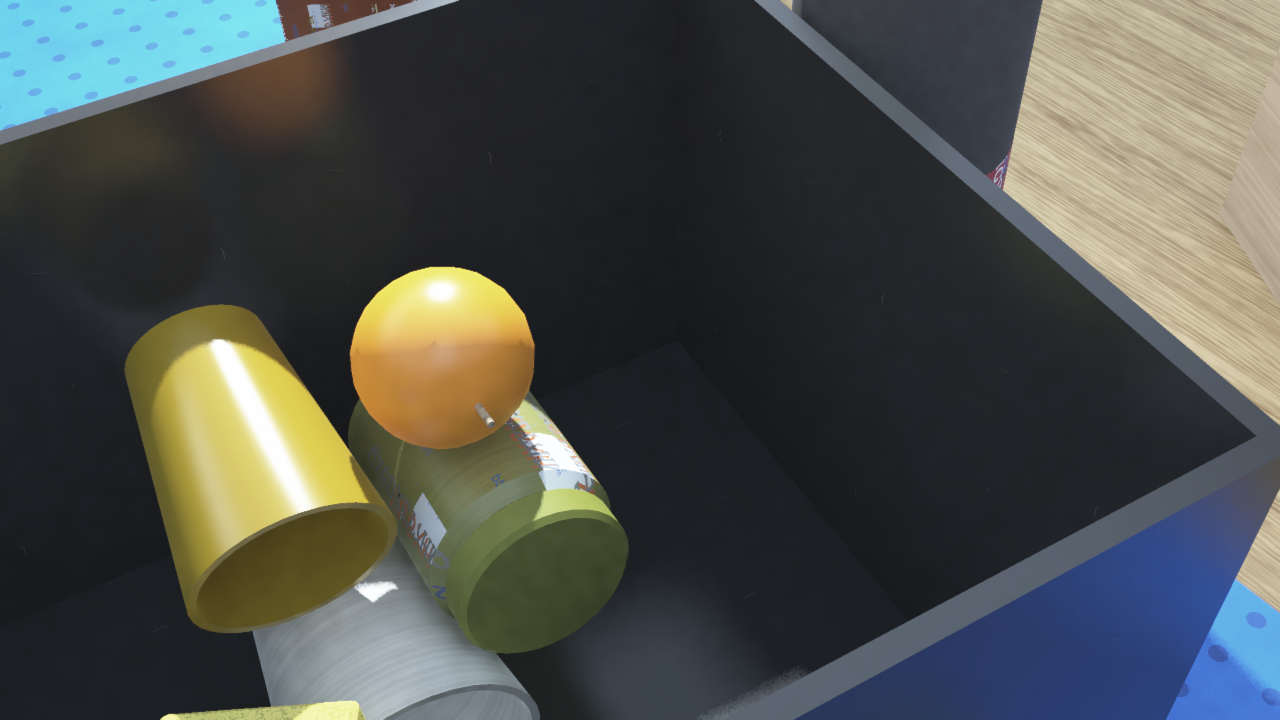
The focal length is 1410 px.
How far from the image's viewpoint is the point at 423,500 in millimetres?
479

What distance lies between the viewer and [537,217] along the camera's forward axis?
0.58m

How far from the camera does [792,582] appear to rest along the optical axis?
23.02 inches

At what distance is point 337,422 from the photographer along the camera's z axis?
601mm

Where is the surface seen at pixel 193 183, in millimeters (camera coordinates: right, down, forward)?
(-155, -61, 490)

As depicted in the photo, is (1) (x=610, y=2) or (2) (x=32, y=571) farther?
(2) (x=32, y=571)

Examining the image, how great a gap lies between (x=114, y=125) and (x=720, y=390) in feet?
0.99

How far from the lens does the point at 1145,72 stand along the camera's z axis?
2261mm

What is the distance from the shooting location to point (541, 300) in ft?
2.02

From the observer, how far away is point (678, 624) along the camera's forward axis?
0.57 m

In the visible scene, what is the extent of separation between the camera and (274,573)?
19.19 inches

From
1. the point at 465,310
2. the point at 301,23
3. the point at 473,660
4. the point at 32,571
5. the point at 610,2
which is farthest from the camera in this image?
the point at 301,23

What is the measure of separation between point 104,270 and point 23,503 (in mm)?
111

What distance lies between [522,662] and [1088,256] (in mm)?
1579

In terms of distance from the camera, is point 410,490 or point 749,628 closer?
point 410,490

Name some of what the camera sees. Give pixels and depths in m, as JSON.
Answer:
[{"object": "cup", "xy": [249, 474], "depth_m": 0.437}]

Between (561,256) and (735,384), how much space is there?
0.329 feet

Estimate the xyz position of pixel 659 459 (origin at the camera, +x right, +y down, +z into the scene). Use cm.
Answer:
(0.9, 4.4, 63.1)
